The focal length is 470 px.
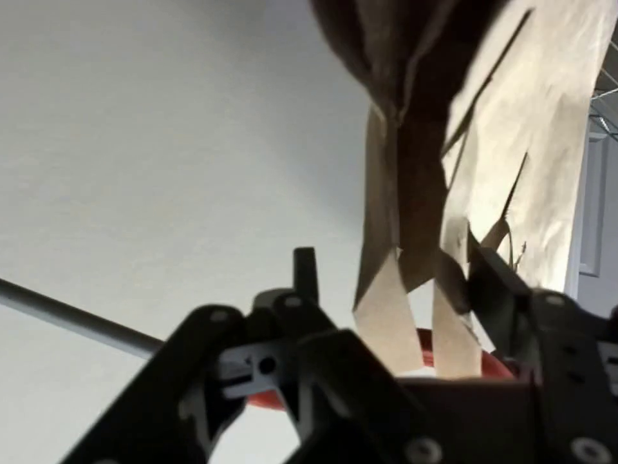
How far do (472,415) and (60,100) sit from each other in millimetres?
416

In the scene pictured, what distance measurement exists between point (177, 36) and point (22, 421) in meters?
0.37

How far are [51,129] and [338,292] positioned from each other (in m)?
0.36

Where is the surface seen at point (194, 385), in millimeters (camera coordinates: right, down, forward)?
(-22, 30, 93)

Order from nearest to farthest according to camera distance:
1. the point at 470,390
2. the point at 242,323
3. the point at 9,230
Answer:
the point at 470,390, the point at 242,323, the point at 9,230

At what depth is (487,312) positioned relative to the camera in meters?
0.15

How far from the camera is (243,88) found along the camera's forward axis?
517mm

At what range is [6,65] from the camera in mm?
373

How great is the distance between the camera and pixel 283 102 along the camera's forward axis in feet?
1.81

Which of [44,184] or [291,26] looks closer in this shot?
[44,184]

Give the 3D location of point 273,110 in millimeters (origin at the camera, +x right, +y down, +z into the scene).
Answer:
(-40, -140, 544)

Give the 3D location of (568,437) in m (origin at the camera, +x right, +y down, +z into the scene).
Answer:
(0.039, 0.031, 0.072)

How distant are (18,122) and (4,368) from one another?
0.19 m

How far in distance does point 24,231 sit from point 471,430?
0.39m

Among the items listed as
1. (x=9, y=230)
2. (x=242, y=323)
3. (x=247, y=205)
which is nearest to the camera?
(x=242, y=323)

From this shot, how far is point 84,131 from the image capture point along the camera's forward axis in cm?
40.7

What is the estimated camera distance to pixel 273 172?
53.9cm

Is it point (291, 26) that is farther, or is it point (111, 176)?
point (291, 26)

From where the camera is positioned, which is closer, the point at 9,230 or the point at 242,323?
the point at 242,323

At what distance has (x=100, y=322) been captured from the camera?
187 millimetres

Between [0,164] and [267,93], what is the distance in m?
0.28

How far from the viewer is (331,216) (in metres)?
0.59

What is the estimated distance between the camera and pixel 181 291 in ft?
1.50
